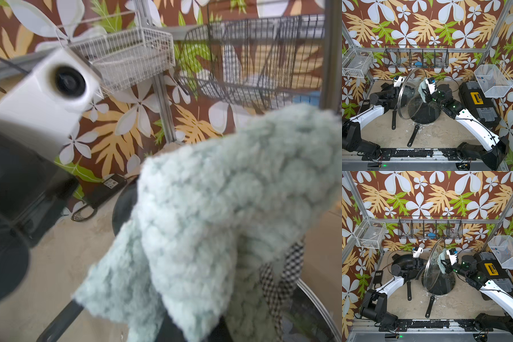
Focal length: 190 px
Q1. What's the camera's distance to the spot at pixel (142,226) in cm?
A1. Estimated at 6.2 cm.

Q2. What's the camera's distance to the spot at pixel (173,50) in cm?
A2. Estimated at 58.9 cm.

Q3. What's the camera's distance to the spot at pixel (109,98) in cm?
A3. Estimated at 69.1 cm.

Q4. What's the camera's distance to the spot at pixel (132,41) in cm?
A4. Estimated at 65.2 cm.

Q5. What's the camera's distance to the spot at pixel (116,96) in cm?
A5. Estimated at 70.6 cm.

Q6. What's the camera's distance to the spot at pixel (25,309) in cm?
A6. Estimated at 48.4 cm.

